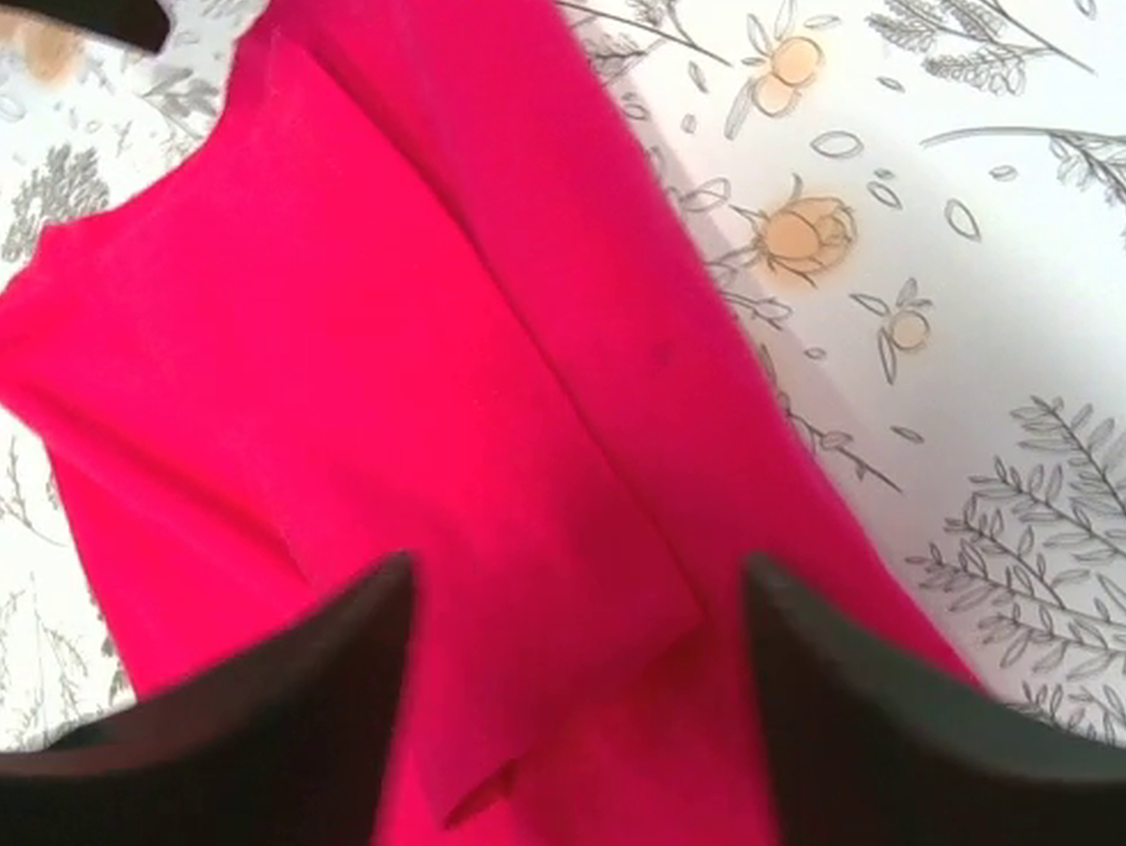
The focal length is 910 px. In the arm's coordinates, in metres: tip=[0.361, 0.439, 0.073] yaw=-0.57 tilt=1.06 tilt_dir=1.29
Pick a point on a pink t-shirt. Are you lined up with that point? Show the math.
Pink t-shirt: pixel (417, 318)
Going straight down, the gripper lands at: (671, 571)
Gap right in the image ≈ -0.062 m
Gap up in the image ≈ 0.059 m
Image right, in the arm's axes = (cos(yaw), sin(yaw)) = (cos(-0.57), sin(-0.57)) = (0.842, -0.540)
Image up, in the arm's axes = (-sin(yaw), cos(yaw)) = (0.540, 0.842)
Move = gap right × image right + gap up × image up = -0.062 × (0.842, -0.540) + 0.059 × (0.540, 0.842) = (-0.020, 0.083) m
Goal = tip + move = (0.361, 0.439) + (-0.020, 0.083) = (0.341, 0.522) m
Distance to move = √((-0.020)² + 0.083²) = 0.085 m
Lined up (within 0.02 m)? 0.085 ≥ 0.02, so no
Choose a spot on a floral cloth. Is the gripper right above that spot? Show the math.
Floral cloth: pixel (980, 145)
Going straight down, the gripper lands at: (671, 571)
Gap right in the image ≈ 0.061 m
Gap up in the image ≈ 0.082 m
Image right, in the arm's axes = (cos(yaw), sin(yaw)) = (cos(-0.57), sin(-0.57)) = (0.842, -0.540)
Image up, in the arm's axes = (-sin(yaw), cos(yaw)) = (0.540, 0.842)
Move = gap right × image right + gap up × image up = 0.061 × (0.842, -0.540) + 0.082 × (0.540, 0.842) = (0.096, 0.036) m
Goal = tip + move = (0.361, 0.439) + (0.096, 0.036) = (0.457, 0.475) m
Distance to move = √(0.096² + 0.036²) = 0.103 m
Lined up (within 0.02 m)? 0.103 ≥ 0.02, so no
